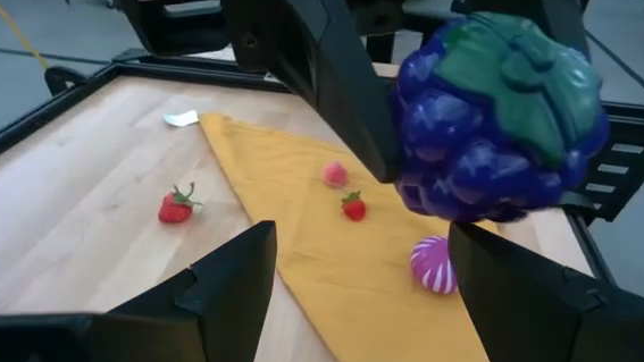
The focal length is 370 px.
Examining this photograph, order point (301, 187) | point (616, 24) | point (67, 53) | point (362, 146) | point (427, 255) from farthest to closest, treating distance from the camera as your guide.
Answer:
point (616, 24), point (67, 53), point (301, 187), point (427, 255), point (362, 146)

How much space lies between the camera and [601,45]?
3.107m

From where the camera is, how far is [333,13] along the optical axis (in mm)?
91

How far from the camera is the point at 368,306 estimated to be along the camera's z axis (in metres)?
0.324

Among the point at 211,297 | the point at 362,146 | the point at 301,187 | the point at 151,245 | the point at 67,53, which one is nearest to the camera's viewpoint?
the point at 211,297

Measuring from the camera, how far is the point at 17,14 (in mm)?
3391

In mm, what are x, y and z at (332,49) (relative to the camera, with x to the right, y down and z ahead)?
(3, -32, 88)

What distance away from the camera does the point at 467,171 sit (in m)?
0.073

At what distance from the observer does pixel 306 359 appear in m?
0.294

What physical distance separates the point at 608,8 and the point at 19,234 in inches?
214.39

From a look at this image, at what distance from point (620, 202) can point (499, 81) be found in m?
0.764

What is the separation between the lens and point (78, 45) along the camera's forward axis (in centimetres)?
288.5

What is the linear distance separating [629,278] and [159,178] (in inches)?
64.83

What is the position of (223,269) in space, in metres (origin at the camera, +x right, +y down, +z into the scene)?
(-0.020, 0.018, 0.074)

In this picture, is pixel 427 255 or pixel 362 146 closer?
pixel 362 146

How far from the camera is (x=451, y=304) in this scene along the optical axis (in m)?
0.327

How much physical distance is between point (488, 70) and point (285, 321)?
29.3 cm

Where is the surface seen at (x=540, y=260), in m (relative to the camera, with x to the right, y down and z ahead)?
(0.046, 0.017, 0.076)

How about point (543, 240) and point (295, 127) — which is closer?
point (543, 240)

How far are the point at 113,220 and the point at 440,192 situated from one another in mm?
416

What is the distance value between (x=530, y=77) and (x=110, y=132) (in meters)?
0.586

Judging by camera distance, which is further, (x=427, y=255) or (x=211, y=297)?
(x=427, y=255)

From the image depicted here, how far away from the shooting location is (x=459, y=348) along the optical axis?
297mm
